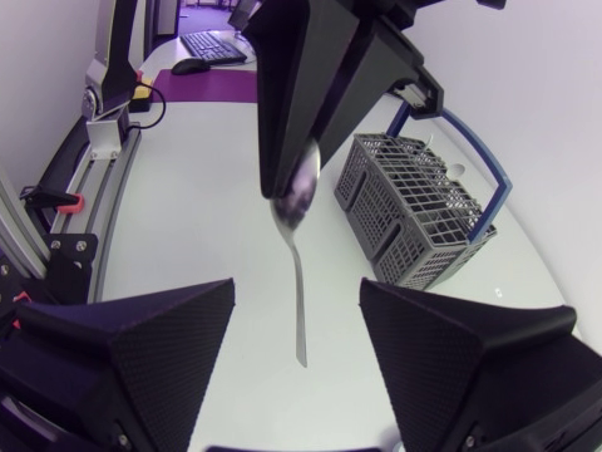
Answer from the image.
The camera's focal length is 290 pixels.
Could you work out the distance between the spot at pixel (404,37) and the spot at pixel (321,221)? I need it in metres. Use a full sentence. Answer: Between the spot at pixel (404,37) and the spot at pixel (321,221), the distance is 0.342 m.
What distance is the spot at pixel (449,69) from the camera at? I need it in metres. Use a full sentence. Answer: The camera is separated from the spot at pixel (449,69) by 0.769 m.
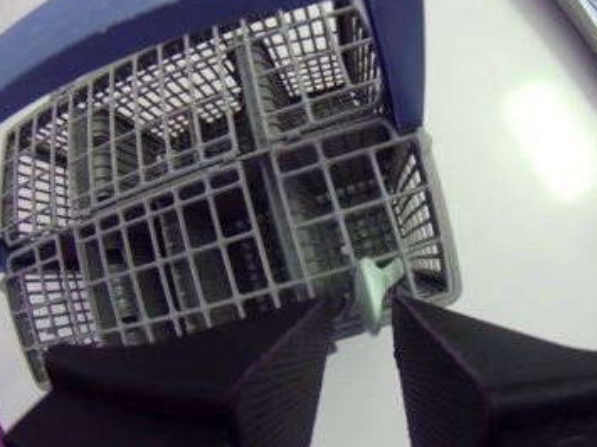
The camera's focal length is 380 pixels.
Could you work out the distance between the spot at pixel (73,254) and the spot at pixel (182,47)? I need it in metres. Use a full sentence. Answer: Between the spot at pixel (73,254) and the spot at pixel (182,47), the distance is 0.116 m.
What distance is the spot at pixel (589,51) from the camera at? I need it in metres. Use a full sentence. Answer: The camera is separated from the spot at pixel (589,51) by 0.225 m.
